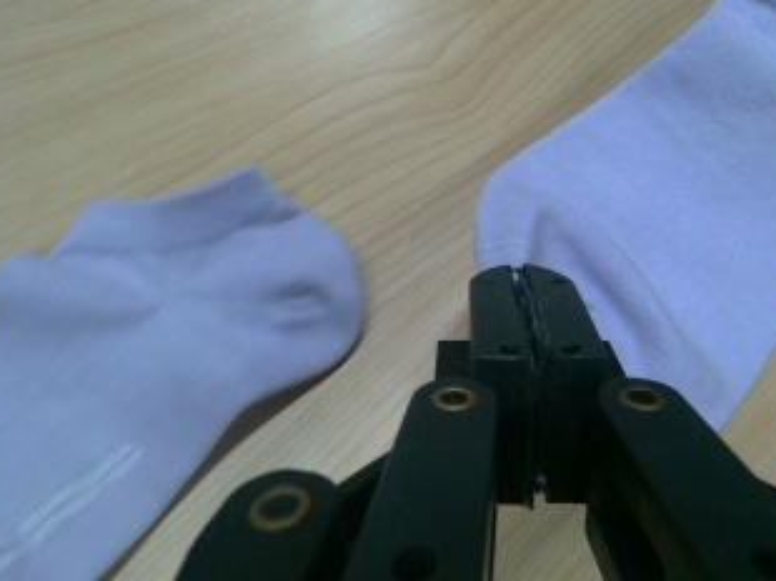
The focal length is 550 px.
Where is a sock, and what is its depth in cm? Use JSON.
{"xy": [188, 306], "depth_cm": 15.7}
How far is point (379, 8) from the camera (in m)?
0.231
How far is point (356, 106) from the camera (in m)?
0.205
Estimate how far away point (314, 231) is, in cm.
17.2
